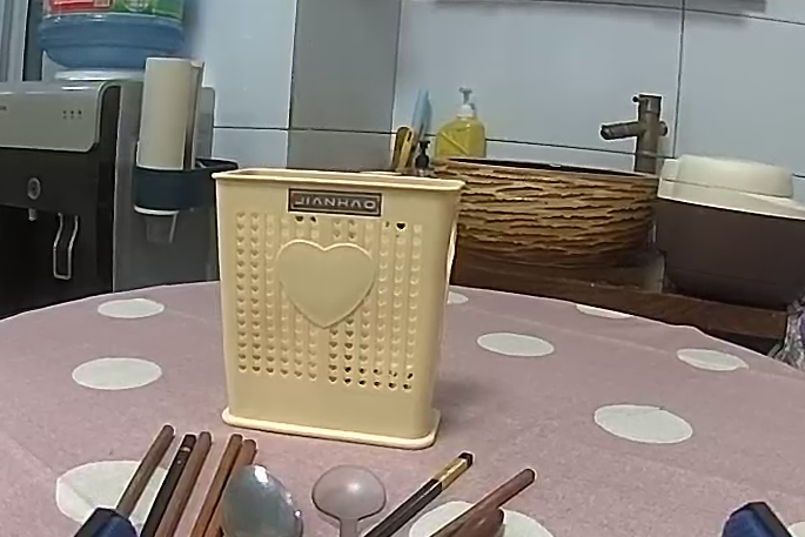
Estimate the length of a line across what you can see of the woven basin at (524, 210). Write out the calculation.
Actual span ≈ 14.1 cm
Opposite edges: (538, 262), (547, 165)
Span in the image = √((547 - 538)² + (262 - 165)²) = 97 px
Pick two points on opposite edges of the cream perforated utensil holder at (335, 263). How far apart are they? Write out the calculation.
Actual span ≈ 13.0 cm
Opposite edges: (223, 292), (444, 314)
Span in the image = √((444 - 223)² + (314 - 292)²) = 222 px
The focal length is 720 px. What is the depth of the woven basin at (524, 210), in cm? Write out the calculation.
Depth = focal length · actual span / span in the image = 720 · 14.1 / 97 = 104.7 cm
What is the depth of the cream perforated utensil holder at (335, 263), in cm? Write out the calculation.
Depth = focal length · actual span / span in the image = 720 · 13.0 / 222 = 42.2 cm
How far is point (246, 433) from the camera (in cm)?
42.7
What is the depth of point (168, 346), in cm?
57.7
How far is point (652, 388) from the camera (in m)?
0.556
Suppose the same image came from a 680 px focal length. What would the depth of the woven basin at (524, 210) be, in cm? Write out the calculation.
Depth = focal length · actual span / span in the image = 680 · 14.1 / 97 = 98.8 cm
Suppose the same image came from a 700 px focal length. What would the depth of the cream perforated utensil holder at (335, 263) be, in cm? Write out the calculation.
Depth = focal length · actual span / span in the image = 700 · 13.0 / 222 = 41.0 cm
